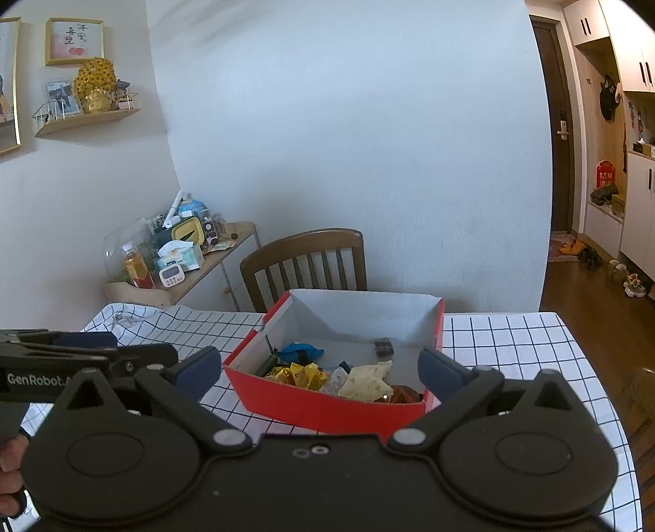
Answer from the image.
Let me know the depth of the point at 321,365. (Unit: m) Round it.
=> ~0.52 metres
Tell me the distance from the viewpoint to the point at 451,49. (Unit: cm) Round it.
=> ~78 centimetres
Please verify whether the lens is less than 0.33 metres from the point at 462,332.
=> no
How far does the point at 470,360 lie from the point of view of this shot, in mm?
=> ~450 millimetres
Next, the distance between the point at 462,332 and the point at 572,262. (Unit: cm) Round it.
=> ~232 centimetres
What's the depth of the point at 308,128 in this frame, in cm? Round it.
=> ~106 centimetres
